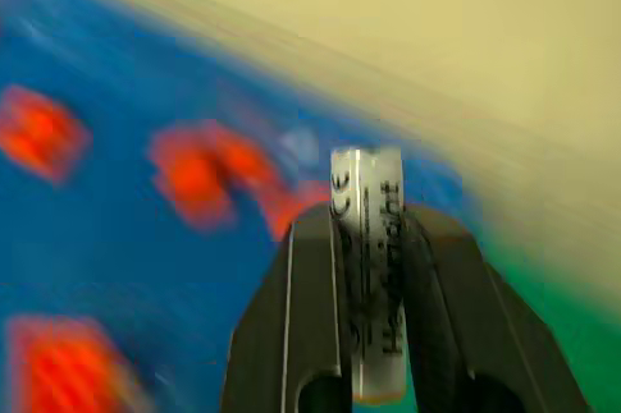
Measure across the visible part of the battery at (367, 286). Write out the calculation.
Actual span ≈ 4.5 cm
Opposite edges: (366, 150), (369, 403)
Span in the image = √((369 - 366)² + (403 - 150)²) = 253 px
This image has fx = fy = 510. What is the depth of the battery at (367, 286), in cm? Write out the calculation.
Distance = focal length · actual span / span in the image = 510 · 4.5 / 253 = 9.1 cm
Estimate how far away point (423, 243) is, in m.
0.08
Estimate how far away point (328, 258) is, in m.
0.07
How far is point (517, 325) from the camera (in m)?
0.06
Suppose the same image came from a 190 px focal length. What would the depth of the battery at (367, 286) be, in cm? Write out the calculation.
Distance = focal length · actual span / span in the image = 190 · 4.5 / 253 = 3.4 cm
